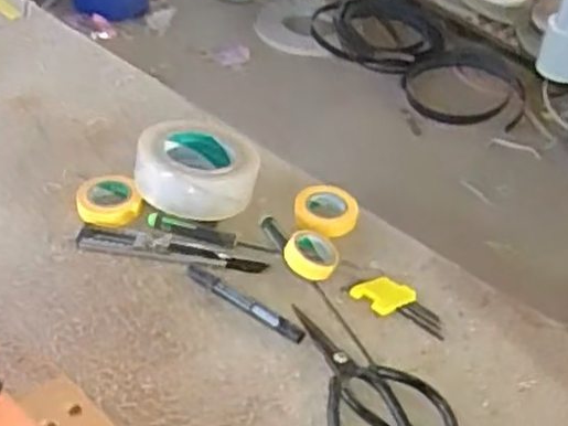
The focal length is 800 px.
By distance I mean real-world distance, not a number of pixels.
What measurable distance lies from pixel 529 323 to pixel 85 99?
0.571 m

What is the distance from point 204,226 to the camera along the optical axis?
31.47 inches

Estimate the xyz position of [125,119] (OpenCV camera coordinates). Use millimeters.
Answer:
(-182, -107, 934)

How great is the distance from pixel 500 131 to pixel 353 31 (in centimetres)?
61.2

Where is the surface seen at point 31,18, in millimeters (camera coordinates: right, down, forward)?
(-354, -273, 1149)

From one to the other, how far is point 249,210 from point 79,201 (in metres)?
0.174

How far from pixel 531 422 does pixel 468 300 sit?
0.464 feet

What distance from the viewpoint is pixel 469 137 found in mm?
2480

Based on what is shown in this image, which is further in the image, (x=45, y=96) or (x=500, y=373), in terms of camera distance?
(x=45, y=96)

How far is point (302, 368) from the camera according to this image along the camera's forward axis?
27.08 inches

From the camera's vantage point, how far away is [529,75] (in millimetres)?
2563

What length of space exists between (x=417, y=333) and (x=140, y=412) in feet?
0.833

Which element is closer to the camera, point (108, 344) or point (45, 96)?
point (108, 344)

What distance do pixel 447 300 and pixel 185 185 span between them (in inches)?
10.90

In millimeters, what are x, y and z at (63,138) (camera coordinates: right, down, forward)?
(-249, -84, 924)

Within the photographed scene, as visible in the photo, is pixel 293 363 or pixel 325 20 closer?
pixel 293 363

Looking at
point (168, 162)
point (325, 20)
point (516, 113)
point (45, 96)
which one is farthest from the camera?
point (325, 20)

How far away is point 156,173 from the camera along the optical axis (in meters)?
0.795

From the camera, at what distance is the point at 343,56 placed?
8.897 feet

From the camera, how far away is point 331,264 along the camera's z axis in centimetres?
76.8

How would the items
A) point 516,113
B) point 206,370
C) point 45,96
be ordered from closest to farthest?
point 206,370 < point 45,96 < point 516,113

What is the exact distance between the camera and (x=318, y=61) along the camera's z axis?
8.850ft

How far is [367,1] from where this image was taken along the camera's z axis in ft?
8.917
